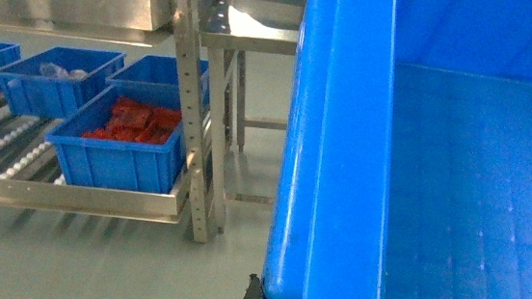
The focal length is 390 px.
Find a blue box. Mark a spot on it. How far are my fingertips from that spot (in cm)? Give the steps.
Where the fingertips would meet: at (315, 293), depth ≈ 10.0 cm
Blue box: at (33, 94), depth ≈ 143.9 cm
Ahead = object depth - fingertip depth = 143.9 - 10.0 = 133.9 cm
Right of the fingertips ≈ -93.0 cm
Down from the fingertips ≈ -43.5 cm
Total distance = √(ahead² + right² + down²) = √(133.9² + (-93.0)² + (-43.5)²) = 168.7 cm
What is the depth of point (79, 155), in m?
1.064
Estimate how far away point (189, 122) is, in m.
1.103
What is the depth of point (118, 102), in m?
1.401
